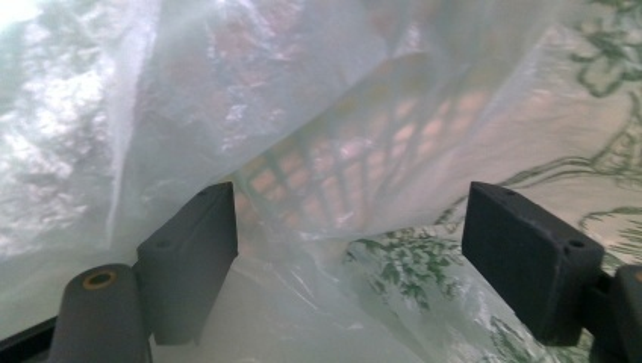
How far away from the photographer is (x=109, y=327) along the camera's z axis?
0.168 feet
